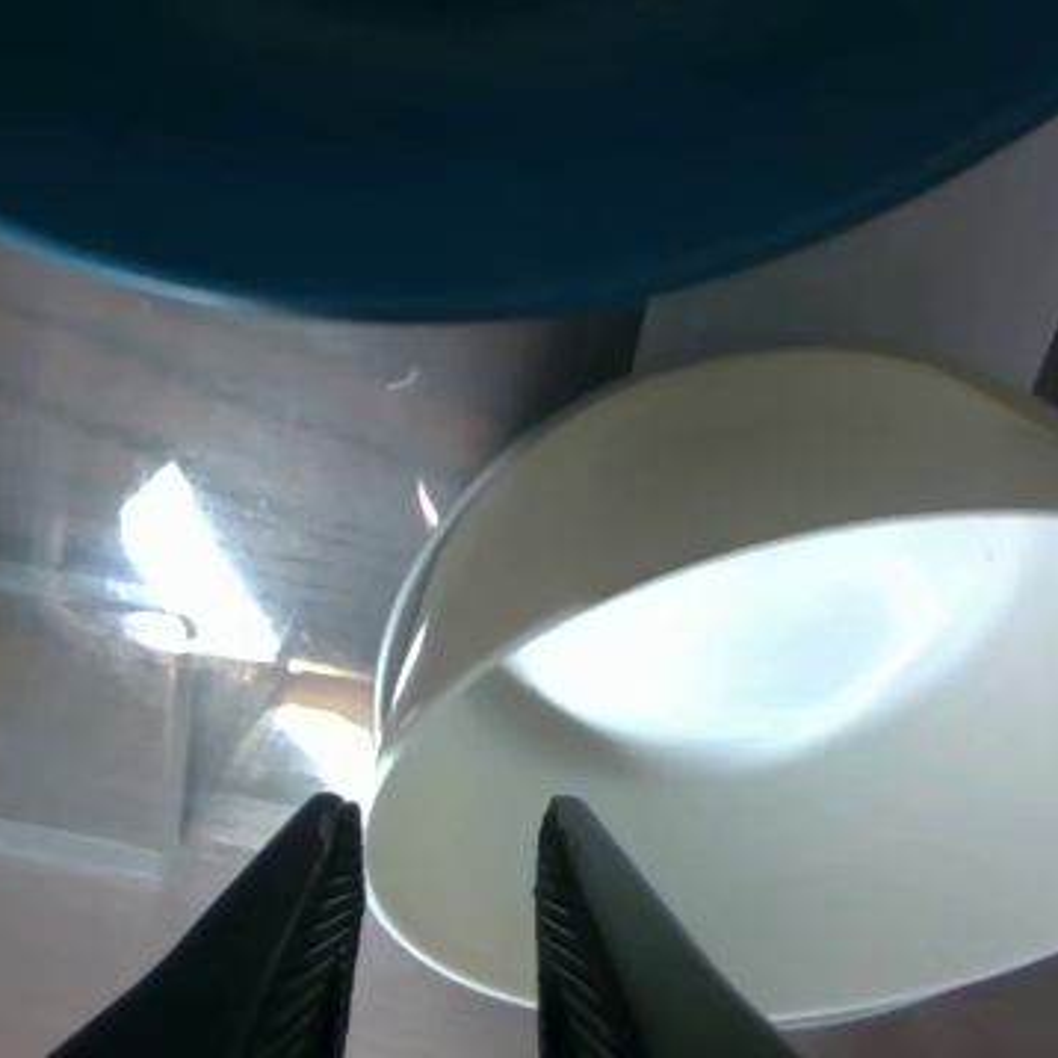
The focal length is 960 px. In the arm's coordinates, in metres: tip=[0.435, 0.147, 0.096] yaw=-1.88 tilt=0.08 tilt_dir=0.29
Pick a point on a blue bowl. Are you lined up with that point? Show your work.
Blue bowl: at (338, 155)
Going straight down, the gripper lands at: (463, 510)
Error right in the image ≈ -0.013 m
Error up in the image ≈ 0.067 m
Image right, in the arm's axes = (cos(yaw), sin(yaw)) = (cos(-1.88), sin(-1.88)) = (-0.304, -0.953)
Image up, in the arm's axes = (-sin(yaw), cos(yaw)) = (0.953, -0.304)
Move = error right · image right + error up · image up = -0.013 · (-0.304, -0.953) + 0.067 · (0.953, -0.304) = (0.068, -0.008) m
Goal = tip + move = (0.435, 0.147) + (0.068, -0.008) = (0.503, 0.139) m
Distance to move = √(0.068² + (-0.008)²) = 0.068 m
Lined up (within 0.02 m)? 0.068 ≥ 0.02, so no
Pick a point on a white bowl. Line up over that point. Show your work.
White bowl: at (811, 616)
Going straight down, the gripper lands at: (463, 510)
Error right in the image ≈ 0.068 m
Error up in the image ≈ -0.017 m
Image right, in the arm's axes = (cos(yaw), sin(yaw)) = (cos(-1.88), sin(-1.88)) = (-0.304, -0.953)
Image up, in the arm's axes = (-sin(yaw), cos(yaw)) = (0.953, -0.304)
Move = error right · image right + error up · image up = 0.068 · (-0.304, -0.953) + (-0.017) · (0.953, -0.304) = (-0.037, -0.060) m
Goal = tip + move = (0.435, 0.147) + (-0.037, -0.060) = (0.398, 0.087) m
Distance to move = √((-0.037)² + (-0.060)²) = 0.070 m
Lined up before moving (within 0.02 m)? 0.070 ≥ 0.02, so no
